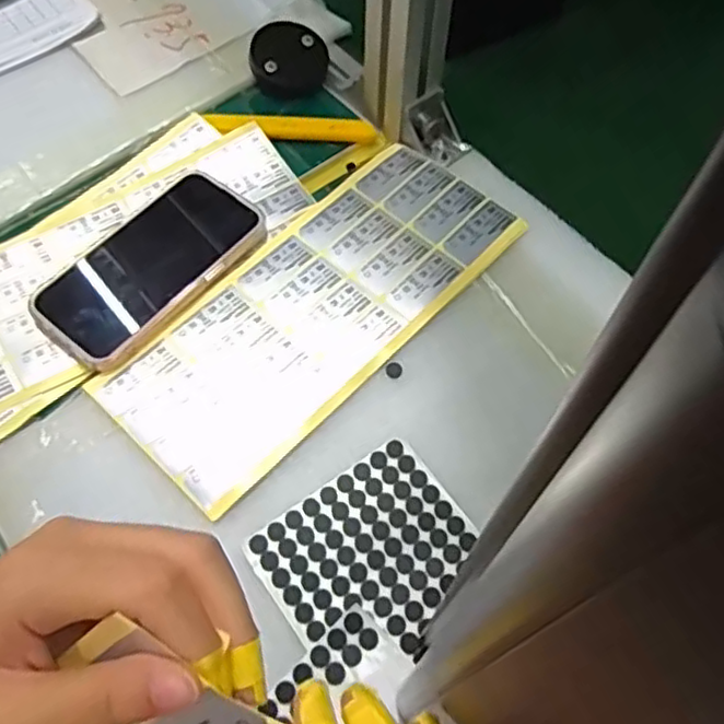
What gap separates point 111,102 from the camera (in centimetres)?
55.2

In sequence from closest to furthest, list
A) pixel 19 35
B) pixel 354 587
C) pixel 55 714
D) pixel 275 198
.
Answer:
pixel 55 714, pixel 354 587, pixel 275 198, pixel 19 35

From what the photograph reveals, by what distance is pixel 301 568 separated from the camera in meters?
0.39

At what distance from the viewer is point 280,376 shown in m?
0.44

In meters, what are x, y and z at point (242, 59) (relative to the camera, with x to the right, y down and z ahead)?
(-0.093, -0.234, 0.565)

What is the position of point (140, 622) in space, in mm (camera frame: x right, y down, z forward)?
(-62, 73, 204)

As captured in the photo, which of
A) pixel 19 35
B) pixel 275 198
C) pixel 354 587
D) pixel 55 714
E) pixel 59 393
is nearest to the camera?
pixel 55 714

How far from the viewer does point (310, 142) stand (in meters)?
0.54

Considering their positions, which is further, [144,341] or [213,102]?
[213,102]

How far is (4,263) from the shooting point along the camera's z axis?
48.1cm

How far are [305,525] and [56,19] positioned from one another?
0.46 m

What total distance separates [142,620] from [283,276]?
29.7cm

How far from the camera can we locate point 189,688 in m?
0.20

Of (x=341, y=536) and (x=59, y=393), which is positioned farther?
(x=59, y=393)

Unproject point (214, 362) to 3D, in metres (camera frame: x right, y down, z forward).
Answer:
(-0.090, 0.000, 0.444)

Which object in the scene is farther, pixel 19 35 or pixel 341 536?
pixel 19 35

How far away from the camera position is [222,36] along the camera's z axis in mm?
578

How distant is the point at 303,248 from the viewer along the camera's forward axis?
484 mm

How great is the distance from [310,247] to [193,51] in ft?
0.70

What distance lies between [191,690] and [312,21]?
0.53 metres

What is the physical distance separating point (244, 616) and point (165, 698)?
0.110ft

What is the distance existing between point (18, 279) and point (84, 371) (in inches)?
3.44

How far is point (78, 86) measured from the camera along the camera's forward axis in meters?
0.56
